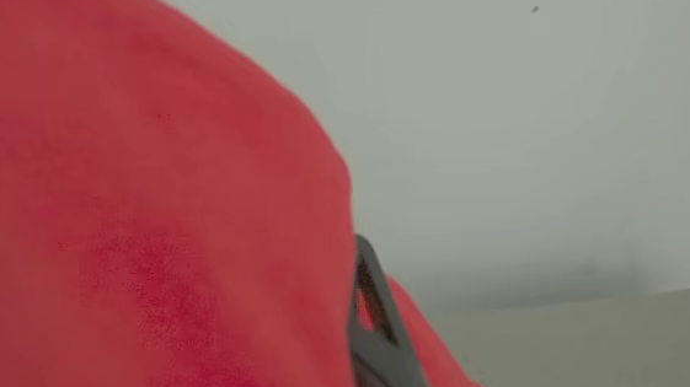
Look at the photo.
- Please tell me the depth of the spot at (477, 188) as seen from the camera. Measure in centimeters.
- Close to 45 cm.
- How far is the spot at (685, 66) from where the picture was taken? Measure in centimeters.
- Roughly 47 cm from the viewpoint.
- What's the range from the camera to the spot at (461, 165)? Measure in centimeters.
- Roughly 43 cm from the viewpoint.
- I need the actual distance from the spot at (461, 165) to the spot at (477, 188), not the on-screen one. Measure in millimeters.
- I get 31 mm.
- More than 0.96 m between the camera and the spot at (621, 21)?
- No.
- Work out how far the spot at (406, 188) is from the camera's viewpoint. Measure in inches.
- Close to 17 in.
